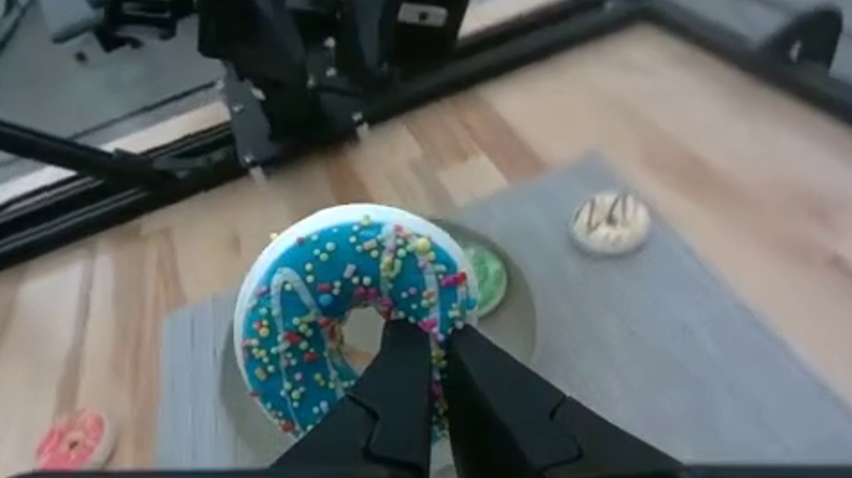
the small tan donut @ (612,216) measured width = 0.047 m
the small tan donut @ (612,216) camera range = 0.381 m
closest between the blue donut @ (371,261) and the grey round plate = The blue donut
